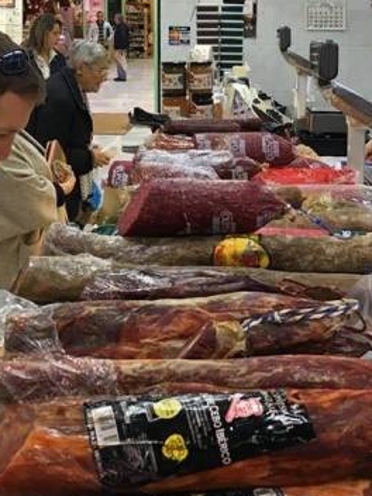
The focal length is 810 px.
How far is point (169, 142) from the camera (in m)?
3.35
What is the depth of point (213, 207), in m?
1.77
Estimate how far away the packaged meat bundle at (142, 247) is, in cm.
174.6
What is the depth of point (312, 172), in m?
2.76
